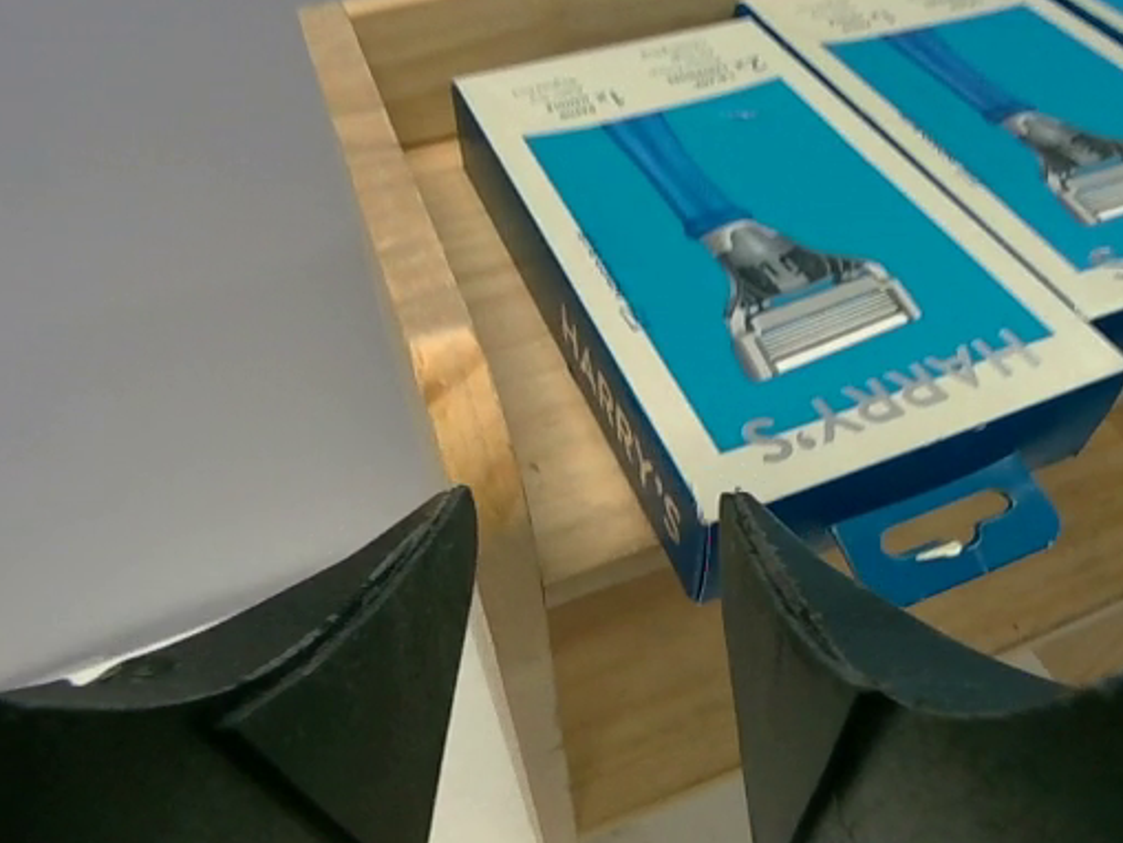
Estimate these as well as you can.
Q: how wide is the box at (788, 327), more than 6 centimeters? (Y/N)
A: Y.
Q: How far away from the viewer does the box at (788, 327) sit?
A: 20.8 centimeters.
